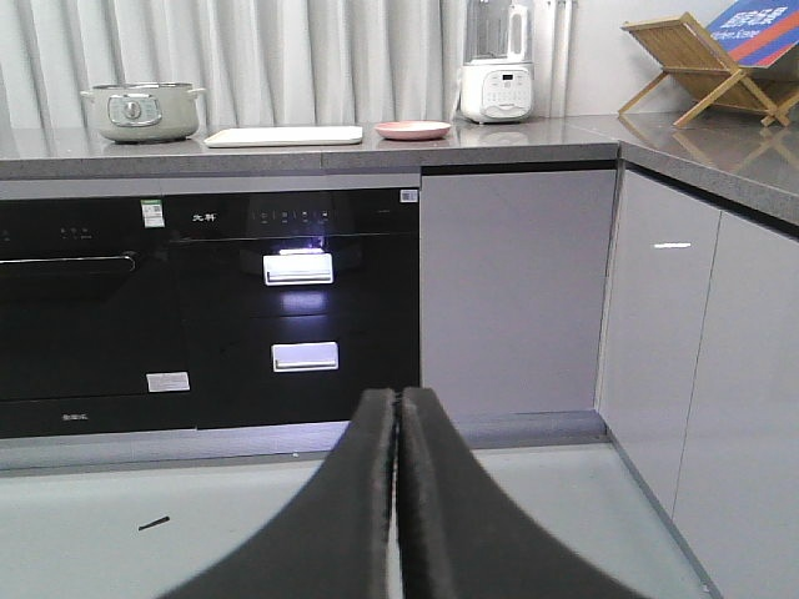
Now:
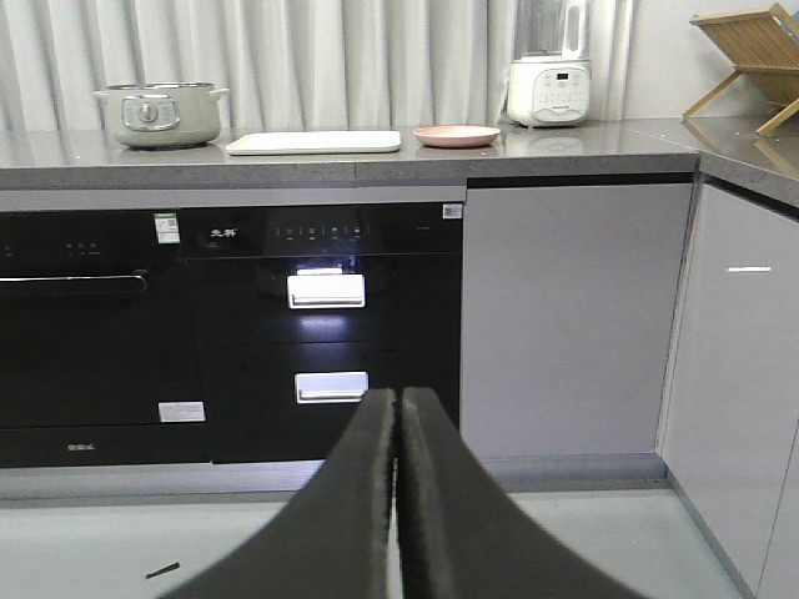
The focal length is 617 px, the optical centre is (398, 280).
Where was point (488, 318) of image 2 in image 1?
[444, 291]
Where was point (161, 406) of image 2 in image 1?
[149, 377]
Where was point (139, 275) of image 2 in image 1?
[127, 256]
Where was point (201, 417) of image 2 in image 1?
[186, 386]
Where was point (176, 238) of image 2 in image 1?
[161, 223]
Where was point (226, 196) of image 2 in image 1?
[207, 184]
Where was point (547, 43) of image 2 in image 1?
[494, 47]
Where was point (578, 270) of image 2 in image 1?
[521, 247]
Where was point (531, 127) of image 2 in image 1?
[481, 123]
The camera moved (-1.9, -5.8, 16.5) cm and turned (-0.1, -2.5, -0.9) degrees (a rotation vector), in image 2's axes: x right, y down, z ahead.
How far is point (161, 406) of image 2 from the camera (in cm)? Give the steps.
In image 1: (149, 377)
Lens distortion: small
Without the rotation = (149, 377) rotated by (0.1, 2.5, 0.9) degrees = (178, 371)
Disparity in y = 371 − 406 = -35 px
Pixels from centre = 371 − 280 = 91 px
Depth = (focal length × move down − pixels from centre × move ahead) ÷ disparity = (617 × (-5.8) − 91 × 16.5) ÷ (-35) = (-3578.6 − 1501.5) ÷ (-35) = -5080.1 ÷ (-35) = 145.1 cm
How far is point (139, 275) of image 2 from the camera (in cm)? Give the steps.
In image 1: (127, 256)
Lens distortion: small
Without the rotation = (127, 256) rotated by (0.1, 2.5, 0.9) degrees = (159, 251)
Disparity in y = 251 − 275 = -24 px
Pixels from centre = 251 − 280 = -29 px
Depth = (focal length × move down − pixels from centre × move ahead) ÷ disparity = (617 × (-5.8) − (-29) × 16.5) ÷ (-24) = (-3578.6 − (-478.5)) ÷ (-24) = -3100.1 ÷ (-24) = 129.2 cm
